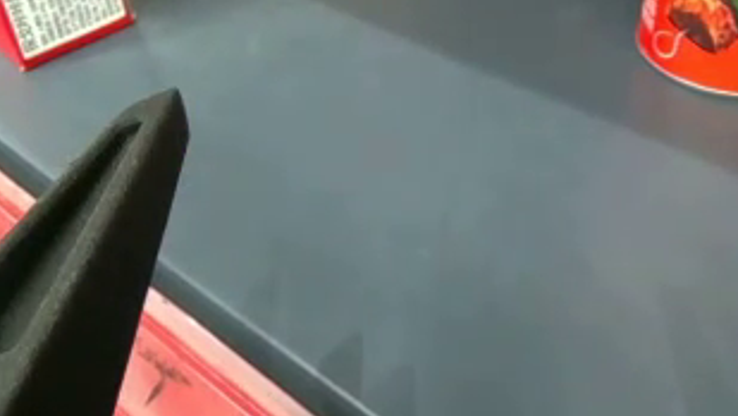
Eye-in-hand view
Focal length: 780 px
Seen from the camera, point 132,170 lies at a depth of 10.7 cm.
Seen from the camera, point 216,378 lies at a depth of 23.5 cm.
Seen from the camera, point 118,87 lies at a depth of 31.4 cm.
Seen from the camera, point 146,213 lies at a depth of 11.2 cm.
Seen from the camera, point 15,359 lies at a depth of 7.9 cm.
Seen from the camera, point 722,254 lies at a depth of 24.0 cm.
